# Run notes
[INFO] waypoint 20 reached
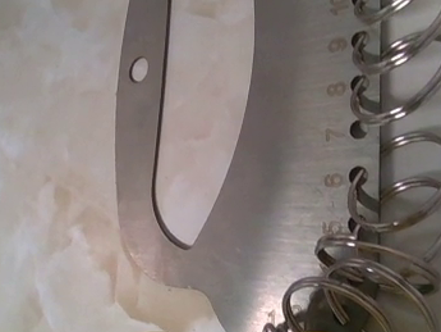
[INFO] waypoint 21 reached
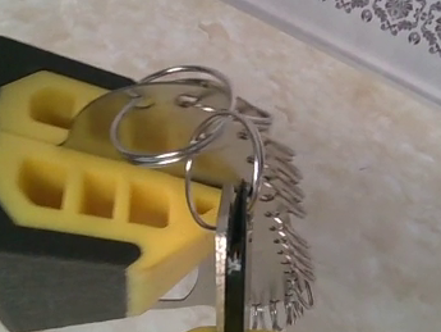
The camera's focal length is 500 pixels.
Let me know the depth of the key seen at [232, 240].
65 millimeters
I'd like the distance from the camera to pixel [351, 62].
584 millimeters
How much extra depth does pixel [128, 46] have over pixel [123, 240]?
471 millimeters
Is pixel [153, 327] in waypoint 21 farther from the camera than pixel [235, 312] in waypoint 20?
yes
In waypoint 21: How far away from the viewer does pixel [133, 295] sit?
117 millimeters
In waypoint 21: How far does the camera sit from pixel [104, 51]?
569 millimeters
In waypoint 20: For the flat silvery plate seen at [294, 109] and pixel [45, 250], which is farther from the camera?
pixel [45, 250]
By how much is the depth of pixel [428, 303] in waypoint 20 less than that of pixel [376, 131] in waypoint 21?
418 millimeters
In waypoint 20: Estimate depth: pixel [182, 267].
132 millimeters
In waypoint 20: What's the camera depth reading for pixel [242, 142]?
127 millimeters
